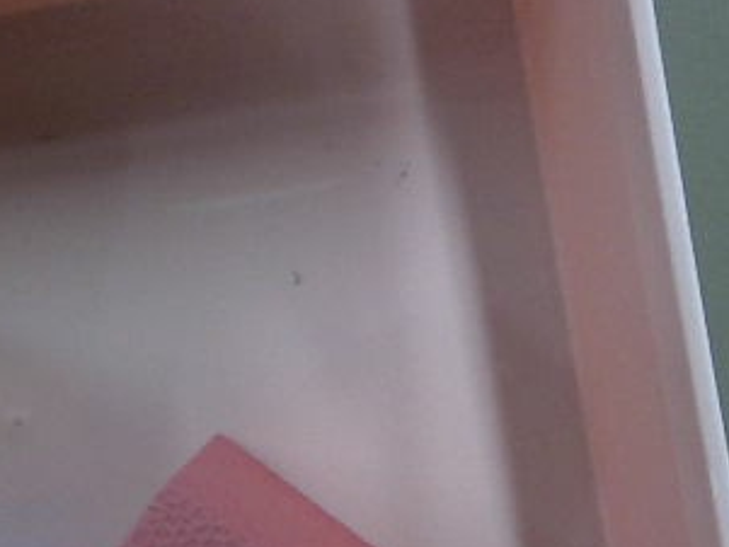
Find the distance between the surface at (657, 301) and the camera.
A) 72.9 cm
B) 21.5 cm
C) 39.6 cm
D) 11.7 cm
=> B
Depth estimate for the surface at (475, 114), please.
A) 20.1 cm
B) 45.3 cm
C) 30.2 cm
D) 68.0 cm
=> C
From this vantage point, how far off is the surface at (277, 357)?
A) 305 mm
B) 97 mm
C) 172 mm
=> A
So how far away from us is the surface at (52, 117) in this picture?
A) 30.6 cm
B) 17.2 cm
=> A
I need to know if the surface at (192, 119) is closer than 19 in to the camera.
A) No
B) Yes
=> B
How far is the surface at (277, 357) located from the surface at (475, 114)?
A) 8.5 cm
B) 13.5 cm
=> A
